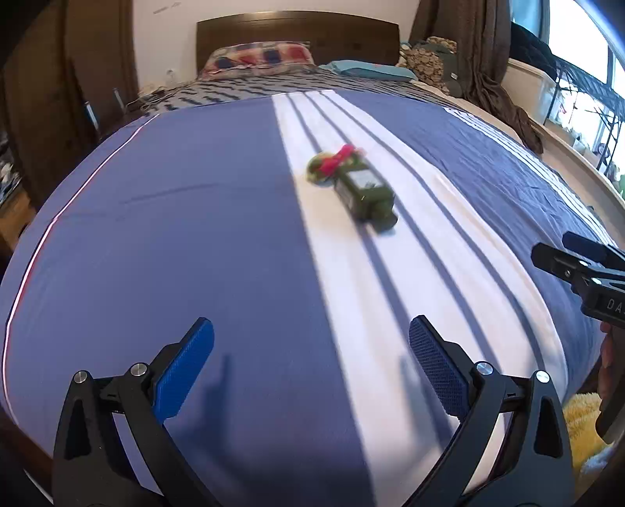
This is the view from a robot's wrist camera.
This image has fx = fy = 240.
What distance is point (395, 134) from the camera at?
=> Depth: 38.0 centimetres.
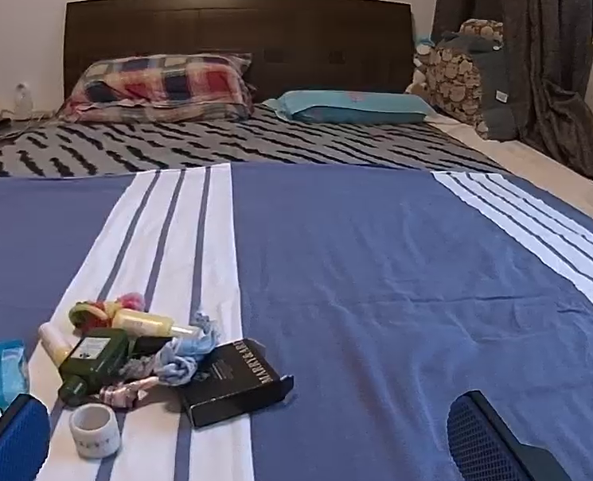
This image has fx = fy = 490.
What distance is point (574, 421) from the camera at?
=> Depth: 34.1 centimetres.
